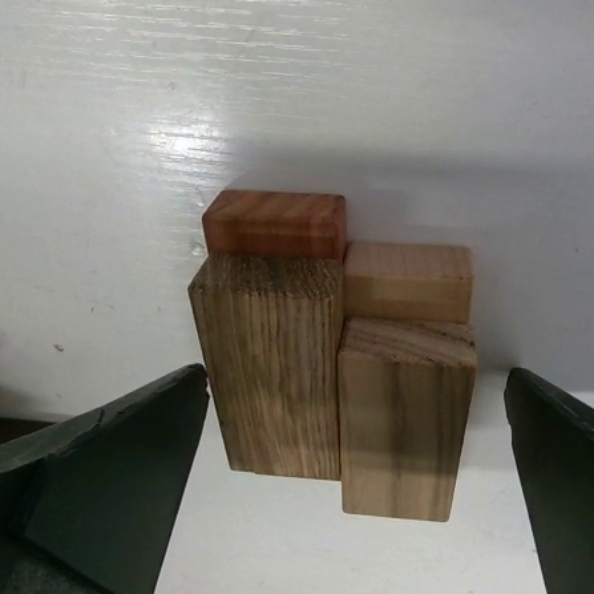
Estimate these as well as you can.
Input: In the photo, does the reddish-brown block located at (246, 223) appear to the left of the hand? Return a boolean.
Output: True
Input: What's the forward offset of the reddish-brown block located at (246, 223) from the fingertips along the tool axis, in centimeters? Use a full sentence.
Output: The reddish-brown block located at (246, 223) lies ahead of the gripper tips, along the gripper axis, by 0.6 centimetres.
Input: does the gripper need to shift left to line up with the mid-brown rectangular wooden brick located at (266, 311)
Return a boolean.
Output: True
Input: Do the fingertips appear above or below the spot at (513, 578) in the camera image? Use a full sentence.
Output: The fingertips appear above the spot at (513, 578) in the camera image.
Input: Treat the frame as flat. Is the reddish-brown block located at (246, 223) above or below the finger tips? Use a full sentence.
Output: In the frame, the reddish-brown block located at (246, 223) is above the finger tips.
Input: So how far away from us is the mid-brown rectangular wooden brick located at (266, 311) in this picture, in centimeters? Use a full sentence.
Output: The estimated depth of the mid-brown rectangular wooden brick located at (266, 311) from the camera is 10.8 centimetres.
